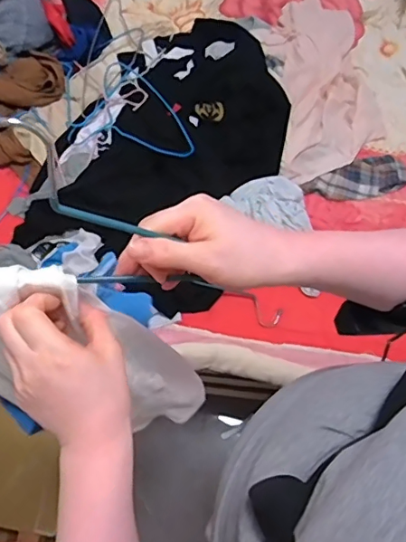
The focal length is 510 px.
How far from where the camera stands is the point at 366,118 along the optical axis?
1210 mm

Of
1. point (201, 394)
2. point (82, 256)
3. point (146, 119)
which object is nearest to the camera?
point (201, 394)

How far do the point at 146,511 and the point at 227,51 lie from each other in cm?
121.4

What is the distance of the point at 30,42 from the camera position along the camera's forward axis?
120.2 centimetres

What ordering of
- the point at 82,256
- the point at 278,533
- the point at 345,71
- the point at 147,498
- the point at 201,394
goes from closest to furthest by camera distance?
1. the point at 278,533
2. the point at 201,394
3. the point at 82,256
4. the point at 345,71
5. the point at 147,498

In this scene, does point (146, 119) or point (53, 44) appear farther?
point (53, 44)

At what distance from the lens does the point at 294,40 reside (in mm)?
1199

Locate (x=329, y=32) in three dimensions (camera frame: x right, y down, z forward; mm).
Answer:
(322, -606, 1285)

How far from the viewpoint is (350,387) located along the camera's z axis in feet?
1.518

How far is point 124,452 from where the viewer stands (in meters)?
0.387

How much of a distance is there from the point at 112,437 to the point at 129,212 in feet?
2.255

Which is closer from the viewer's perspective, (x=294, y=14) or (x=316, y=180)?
(x=316, y=180)

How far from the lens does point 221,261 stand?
36.5 cm

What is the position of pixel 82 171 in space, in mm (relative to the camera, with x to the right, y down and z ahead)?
(-260, -216, 1117)

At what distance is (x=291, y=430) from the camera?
0.446 metres

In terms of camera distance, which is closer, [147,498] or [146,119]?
[146,119]

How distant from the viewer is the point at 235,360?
1008 mm

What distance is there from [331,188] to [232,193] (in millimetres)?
236

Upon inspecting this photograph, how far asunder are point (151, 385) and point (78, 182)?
645 millimetres

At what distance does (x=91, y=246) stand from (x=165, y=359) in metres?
0.482

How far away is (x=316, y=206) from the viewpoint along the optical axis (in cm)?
116.2

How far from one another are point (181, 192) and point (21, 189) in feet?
1.337

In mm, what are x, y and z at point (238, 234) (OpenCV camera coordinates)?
(26, -26, 371)
